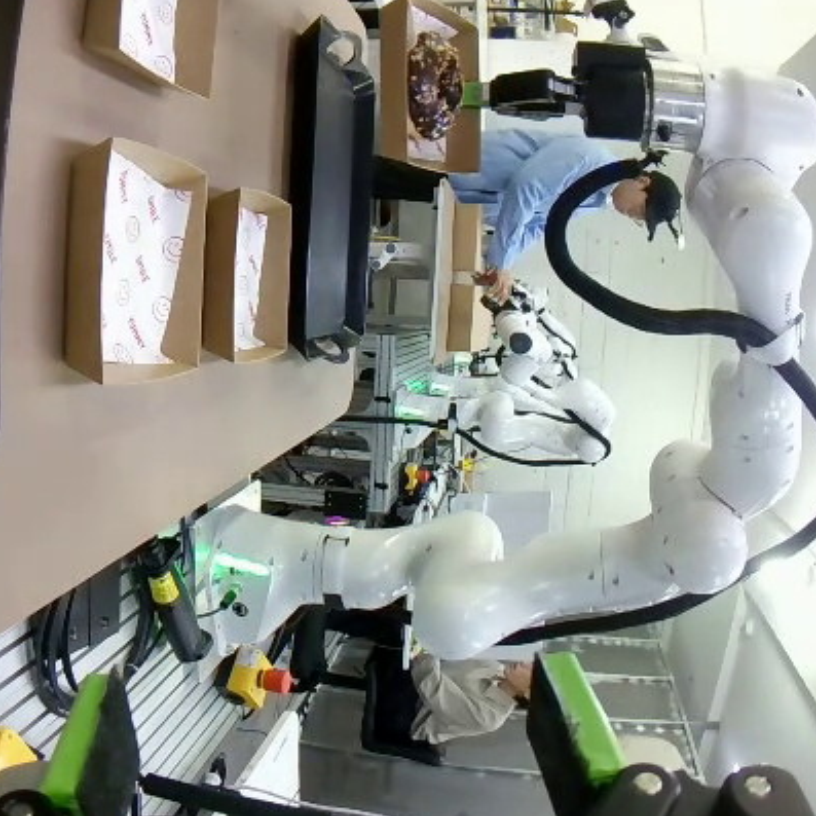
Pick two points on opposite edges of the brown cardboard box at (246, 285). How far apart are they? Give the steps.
Actual size ≈ 15.6 cm
Opposite edges: (244, 362), (250, 190)
Apparent size = √((250 − 244)² + (362 − 190)²) = 172 px
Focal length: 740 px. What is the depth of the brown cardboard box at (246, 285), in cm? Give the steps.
Distance from the camera = focal length × actual size ÷ apparent size = 740 × 15.6 ÷ 172 = 67.1 cm
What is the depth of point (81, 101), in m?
0.40
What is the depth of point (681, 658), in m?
4.77
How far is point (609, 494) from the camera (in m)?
4.61
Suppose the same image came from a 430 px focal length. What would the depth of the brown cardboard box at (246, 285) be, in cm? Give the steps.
Distance from the camera = focal length × actual size ÷ apparent size = 430 × 15.6 ÷ 172 = 39.0 cm
